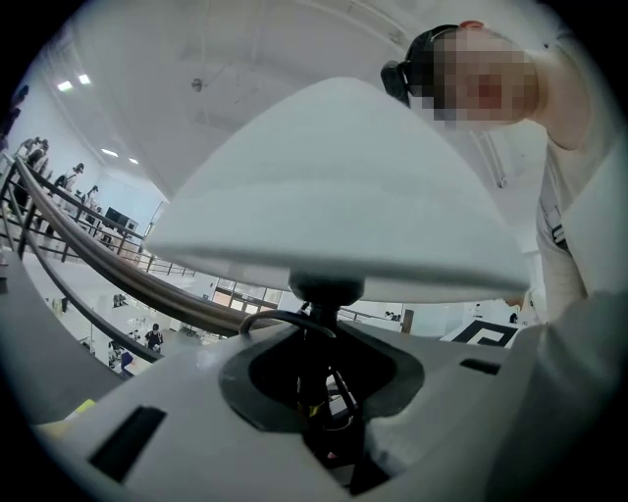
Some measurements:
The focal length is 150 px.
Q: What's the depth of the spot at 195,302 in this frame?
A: Approx. 32.9 centimetres
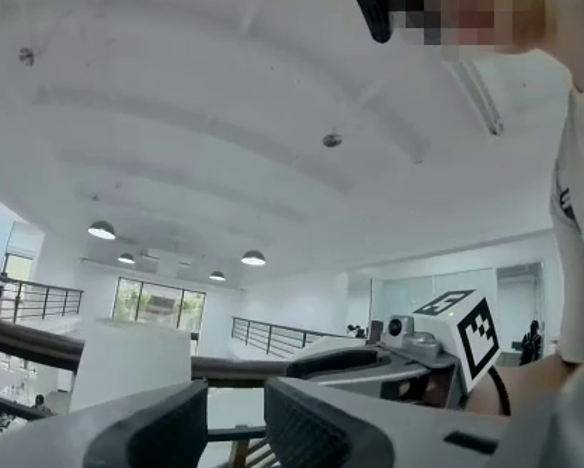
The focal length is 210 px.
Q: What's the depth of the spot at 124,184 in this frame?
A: Approx. 352.3 centimetres
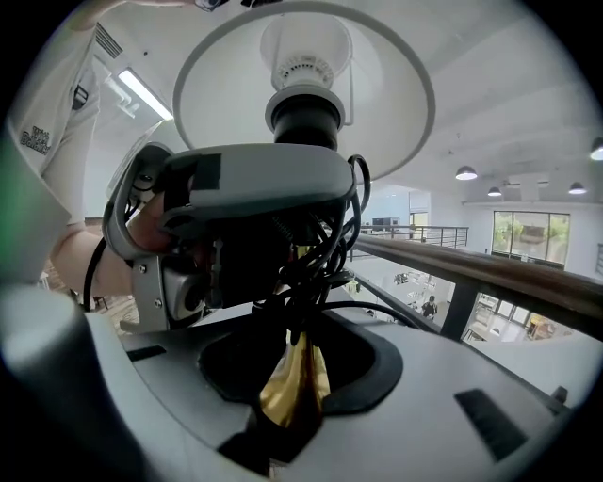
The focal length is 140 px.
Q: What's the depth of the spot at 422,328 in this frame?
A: Approx. 33.6 centimetres
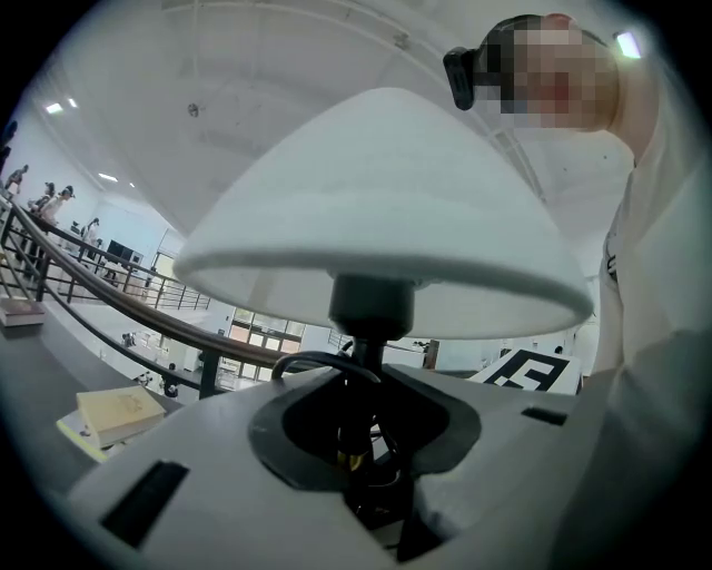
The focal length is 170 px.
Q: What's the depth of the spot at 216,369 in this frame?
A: Approx. 53.2 centimetres
